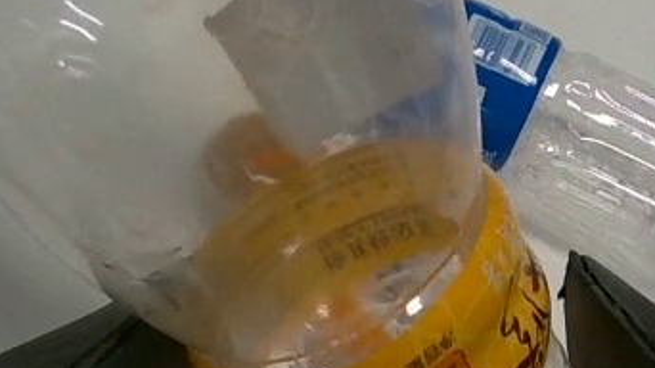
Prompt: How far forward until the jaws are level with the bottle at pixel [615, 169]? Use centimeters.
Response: 13 cm

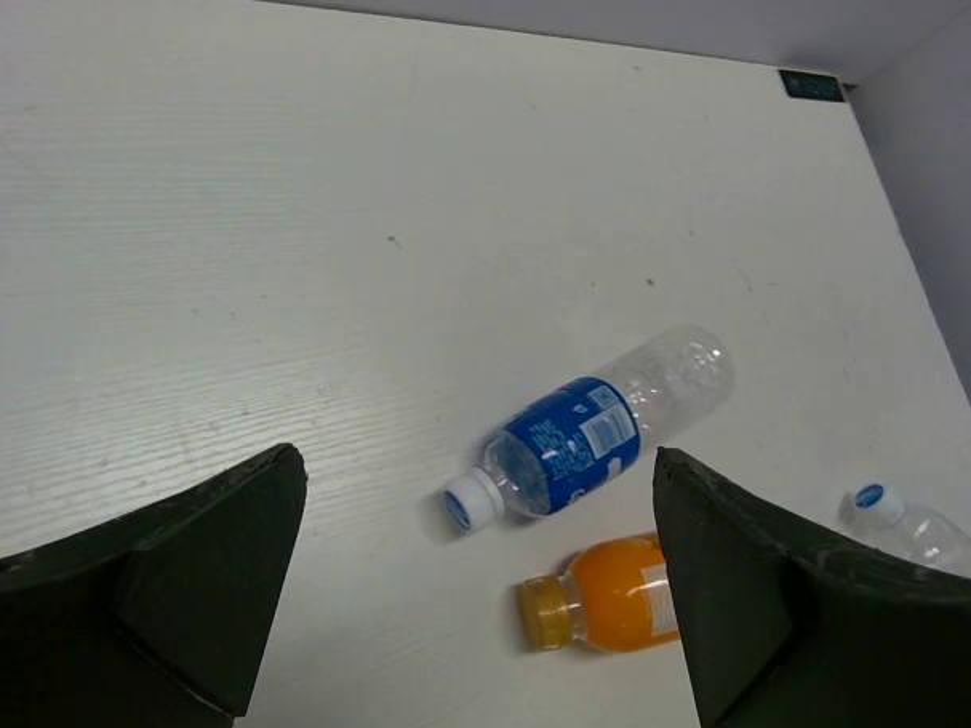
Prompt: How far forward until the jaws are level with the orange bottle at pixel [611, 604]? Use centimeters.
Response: 4 cm

